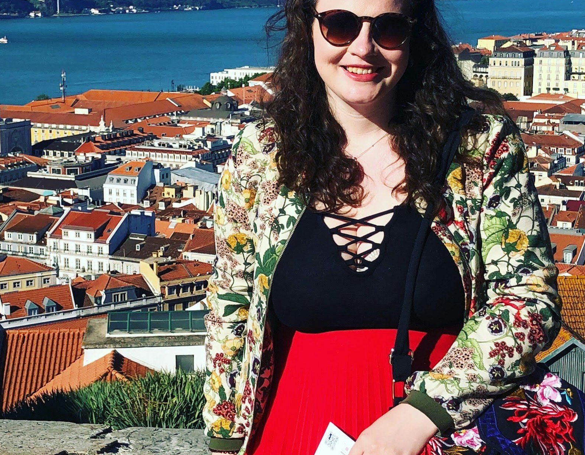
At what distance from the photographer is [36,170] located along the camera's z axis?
5221cm

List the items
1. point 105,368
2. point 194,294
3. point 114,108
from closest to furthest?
point 105,368
point 194,294
point 114,108

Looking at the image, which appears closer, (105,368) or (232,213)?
(232,213)

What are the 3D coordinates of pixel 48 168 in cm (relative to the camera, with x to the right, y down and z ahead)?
(-1086, -261, 5169)

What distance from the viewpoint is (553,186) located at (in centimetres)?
3442

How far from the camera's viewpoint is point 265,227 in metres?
1.31

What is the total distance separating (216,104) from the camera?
66162 millimetres

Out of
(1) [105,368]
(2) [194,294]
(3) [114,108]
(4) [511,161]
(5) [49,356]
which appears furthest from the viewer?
(3) [114,108]

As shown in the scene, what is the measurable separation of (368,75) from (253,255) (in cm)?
24

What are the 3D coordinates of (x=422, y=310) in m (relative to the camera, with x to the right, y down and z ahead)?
(0.14, 0.09, 1.22)

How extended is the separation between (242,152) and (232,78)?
7730cm

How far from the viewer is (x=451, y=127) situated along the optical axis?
1.27 metres

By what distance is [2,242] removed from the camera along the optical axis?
35.3 m

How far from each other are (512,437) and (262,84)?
539mm

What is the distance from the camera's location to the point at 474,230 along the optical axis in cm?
122

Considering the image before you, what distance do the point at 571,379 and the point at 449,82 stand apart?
28.4 feet

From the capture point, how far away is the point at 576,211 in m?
29.9

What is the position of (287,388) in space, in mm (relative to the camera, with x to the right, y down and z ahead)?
(-6, 180, 1309)

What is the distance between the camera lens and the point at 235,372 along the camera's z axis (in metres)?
1.33

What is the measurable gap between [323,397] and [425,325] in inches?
5.4

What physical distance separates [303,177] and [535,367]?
1.05 feet

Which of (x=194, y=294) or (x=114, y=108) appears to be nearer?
(x=194, y=294)
